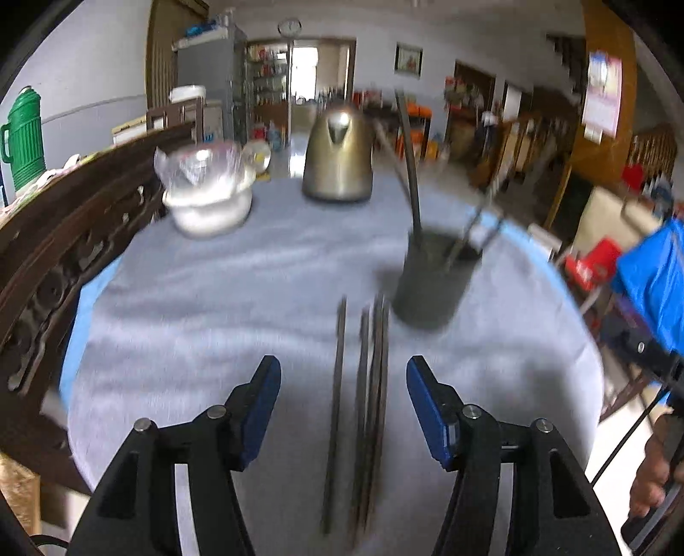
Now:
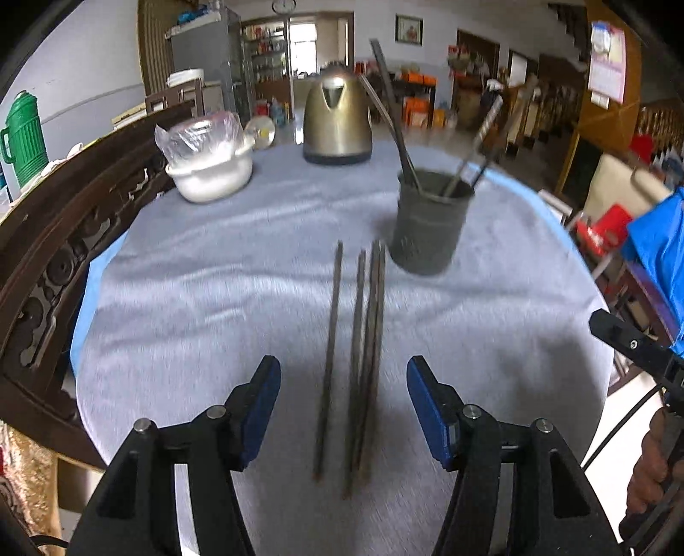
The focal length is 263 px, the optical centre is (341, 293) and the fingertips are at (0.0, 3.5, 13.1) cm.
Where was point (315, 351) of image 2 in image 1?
[319, 412]
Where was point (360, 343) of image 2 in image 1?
[364, 404]
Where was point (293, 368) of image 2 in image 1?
[296, 427]
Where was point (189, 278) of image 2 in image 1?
[186, 323]
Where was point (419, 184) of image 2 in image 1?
[426, 245]
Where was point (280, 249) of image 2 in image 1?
[281, 300]
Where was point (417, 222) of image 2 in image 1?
[422, 281]
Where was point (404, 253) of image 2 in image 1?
[407, 308]
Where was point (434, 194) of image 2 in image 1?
[440, 254]
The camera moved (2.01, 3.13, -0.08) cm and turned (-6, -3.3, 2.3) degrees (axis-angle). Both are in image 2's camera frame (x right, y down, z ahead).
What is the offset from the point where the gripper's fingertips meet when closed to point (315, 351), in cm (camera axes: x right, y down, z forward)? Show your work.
Match in image 1: (319, 412)
Lens distortion: too large to triangulate
Depth ≈ 22.4 cm
Right of the camera = (x - centre x) × depth / focal length = (315 - 341) × 22.4 / 263 = -2.2 cm
Down from the camera = (y - centre y) × depth / focal length = (351 - 293) × 22.4 / 263 = 4.9 cm
From the fingertips = (right, down, depth) - fingertips = (-2.2, 4.9, 22.4) - (0.0, 3.5, 13.1) = (-2.2, 1.4, 9.3) cm
Between the fingers? no
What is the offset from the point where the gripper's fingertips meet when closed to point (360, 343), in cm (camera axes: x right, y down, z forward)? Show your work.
Match in image 1: (364, 404)
Lens distortion: too large to triangulate
Depth ≈ 22.8 cm
Right of the camera = (x - centre x) × depth / focal length = (360 - 341) × 22.8 / 263 = 1.6 cm
Down from the camera = (y - centre y) × depth / focal length = (343 - 293) × 22.8 / 263 = 4.3 cm
From the fingertips = (right, down, depth) - fingertips = (1.6, 4.3, 22.8) - (0.0, 3.5, 13.1) = (1.6, 0.8, 9.7) cm
Between the fingers? no
